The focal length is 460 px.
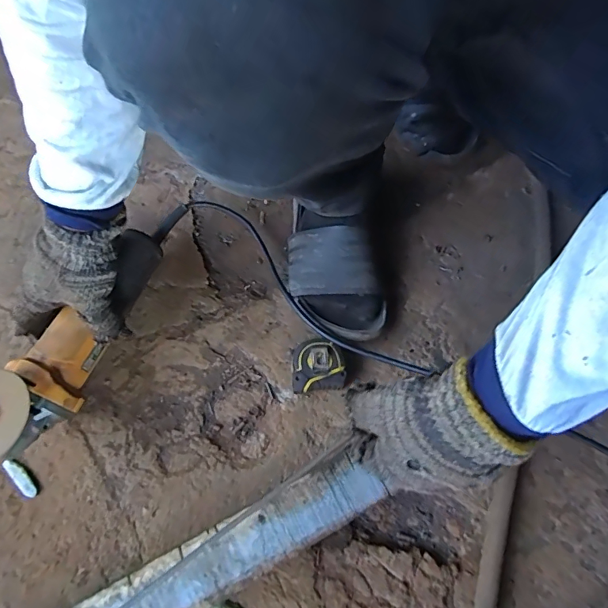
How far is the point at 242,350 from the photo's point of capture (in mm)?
536

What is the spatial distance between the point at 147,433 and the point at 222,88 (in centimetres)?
42.0

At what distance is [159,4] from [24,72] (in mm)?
249

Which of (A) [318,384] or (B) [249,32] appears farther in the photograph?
(A) [318,384]

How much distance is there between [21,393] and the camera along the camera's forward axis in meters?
0.417

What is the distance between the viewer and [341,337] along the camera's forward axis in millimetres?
517

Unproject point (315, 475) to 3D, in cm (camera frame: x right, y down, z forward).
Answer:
(1.1, 16.3, 43.8)

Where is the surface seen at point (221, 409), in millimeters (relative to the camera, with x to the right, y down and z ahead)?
(-91, 117, 513)

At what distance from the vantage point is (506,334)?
0.983 feet

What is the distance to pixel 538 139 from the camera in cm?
39.6

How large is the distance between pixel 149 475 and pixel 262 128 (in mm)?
412

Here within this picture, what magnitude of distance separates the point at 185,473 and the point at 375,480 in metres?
0.198

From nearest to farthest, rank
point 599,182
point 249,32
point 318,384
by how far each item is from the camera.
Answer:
point 249,32 → point 599,182 → point 318,384

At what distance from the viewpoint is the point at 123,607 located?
1.271 feet

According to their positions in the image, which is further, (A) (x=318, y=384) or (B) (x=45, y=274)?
(A) (x=318, y=384)

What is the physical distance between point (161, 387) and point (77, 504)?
140 millimetres

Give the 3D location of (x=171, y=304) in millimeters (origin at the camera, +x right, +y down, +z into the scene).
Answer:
(-159, 1, 553)

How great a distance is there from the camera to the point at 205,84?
6.56 inches

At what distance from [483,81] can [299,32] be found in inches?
11.45

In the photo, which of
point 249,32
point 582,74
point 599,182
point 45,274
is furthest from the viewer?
point 45,274

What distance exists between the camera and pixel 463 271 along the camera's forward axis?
583 millimetres

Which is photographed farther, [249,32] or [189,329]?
[189,329]

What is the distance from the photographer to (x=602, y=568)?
1.499 ft
